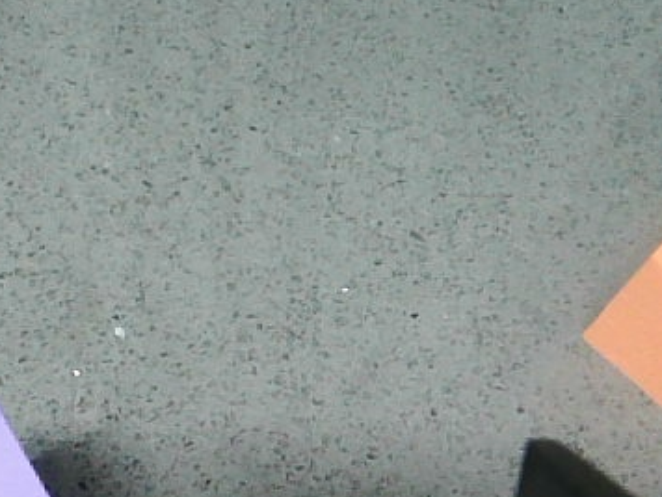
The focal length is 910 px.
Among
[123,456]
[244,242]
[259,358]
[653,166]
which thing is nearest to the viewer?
[123,456]

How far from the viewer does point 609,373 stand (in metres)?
0.34

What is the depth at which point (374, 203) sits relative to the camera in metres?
0.36

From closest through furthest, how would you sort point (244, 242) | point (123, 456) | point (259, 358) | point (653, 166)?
point (123, 456), point (259, 358), point (244, 242), point (653, 166)

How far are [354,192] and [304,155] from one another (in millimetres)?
25

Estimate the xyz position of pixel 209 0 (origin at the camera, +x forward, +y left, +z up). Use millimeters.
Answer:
(398, 53, 108)

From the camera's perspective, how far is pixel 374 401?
12.60 inches

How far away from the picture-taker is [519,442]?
0.32 meters

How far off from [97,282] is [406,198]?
0.404ft

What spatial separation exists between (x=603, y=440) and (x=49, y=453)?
188mm

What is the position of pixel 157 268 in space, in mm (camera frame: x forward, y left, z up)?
(334, 64, -8)

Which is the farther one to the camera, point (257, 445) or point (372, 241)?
point (372, 241)

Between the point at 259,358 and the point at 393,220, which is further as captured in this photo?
the point at 393,220

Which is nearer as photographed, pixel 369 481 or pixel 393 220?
pixel 369 481

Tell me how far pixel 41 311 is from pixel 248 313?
0.243 ft

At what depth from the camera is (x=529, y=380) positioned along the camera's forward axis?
1.087 feet

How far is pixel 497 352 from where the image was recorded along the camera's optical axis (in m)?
0.34

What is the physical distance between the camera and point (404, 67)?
0.39 meters

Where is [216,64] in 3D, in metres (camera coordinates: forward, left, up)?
(0.382, 0.048, 0.077)

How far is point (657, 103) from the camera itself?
40.0 centimetres

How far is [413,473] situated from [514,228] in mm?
106

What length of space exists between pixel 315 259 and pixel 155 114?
0.09 m

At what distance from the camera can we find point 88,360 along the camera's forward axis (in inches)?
12.34
